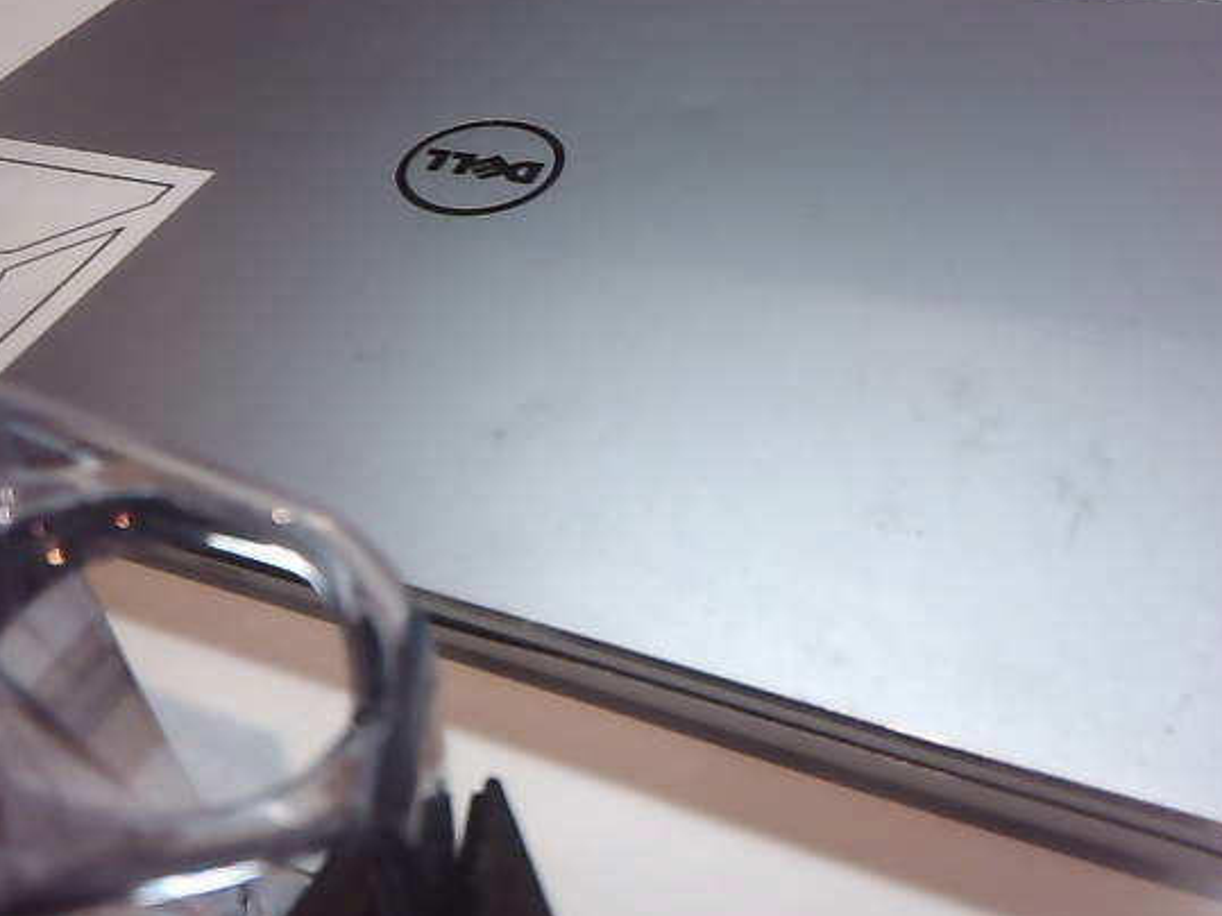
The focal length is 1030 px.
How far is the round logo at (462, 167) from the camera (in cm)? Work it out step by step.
Real span ≈ 4.0 cm
Endpoints: (397, 167), (561, 167)
Span in the image = 561 - 397 = 164 px
Depth = focal length * real span / span in the image = 1030 * 4.0 / 164 = 25.1 cm
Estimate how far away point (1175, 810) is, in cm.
12.6
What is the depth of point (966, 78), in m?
0.246
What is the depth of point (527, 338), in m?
0.199
